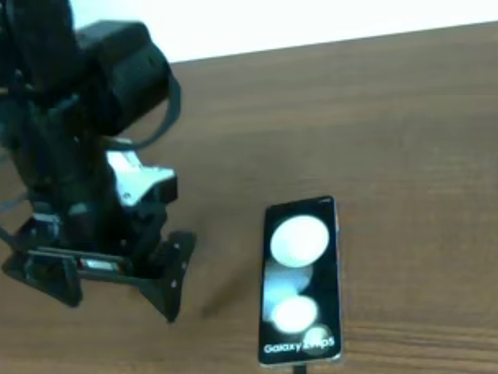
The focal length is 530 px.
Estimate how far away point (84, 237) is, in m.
0.38
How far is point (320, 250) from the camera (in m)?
0.49
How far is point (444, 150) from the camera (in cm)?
52.9
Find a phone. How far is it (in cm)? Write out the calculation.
Position in the image: (298, 330)
Edge pixels: (262, 281), (338, 281)
Apparent size = 338 − 262 = 76 px
Actual size ≈ 7.0 cm
Depth = focal length × actual size ÷ apparent size = 530 × 7.0 ÷ 76 = 48.8 cm
